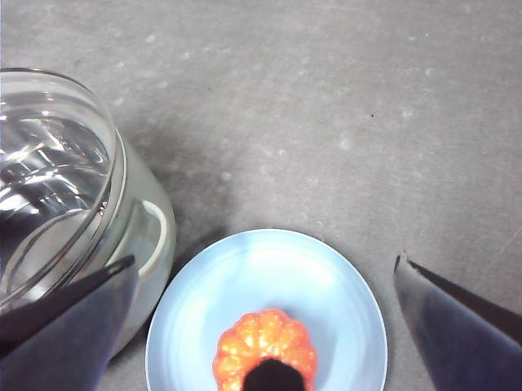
Q: quick one: does the blue plate at (254, 270) move right or left to get to the lid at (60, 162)?
a) right b) left
A: b)
Q: Say the robot moves its gripper 40 centimeters forward in the direction it's pointing. Would the fingertips end up past where they'd be level with the lid?
a) Yes b) No
A: a)
Q: What's the vertical direction in the image for the gripper to retreat from the blue plate at (254, 270)?
a) up b) down
A: a)
